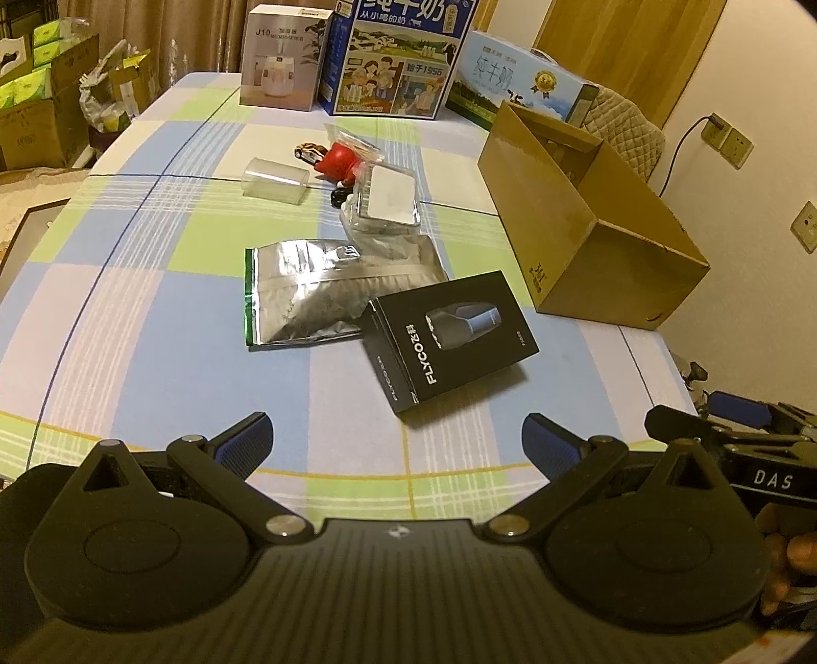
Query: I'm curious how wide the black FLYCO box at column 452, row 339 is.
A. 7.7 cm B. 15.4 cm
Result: A
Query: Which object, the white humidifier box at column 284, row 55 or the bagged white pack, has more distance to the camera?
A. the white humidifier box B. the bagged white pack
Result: A
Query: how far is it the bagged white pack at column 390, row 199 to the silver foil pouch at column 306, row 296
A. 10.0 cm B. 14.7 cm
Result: B
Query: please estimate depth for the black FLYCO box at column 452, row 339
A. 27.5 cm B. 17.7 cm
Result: A
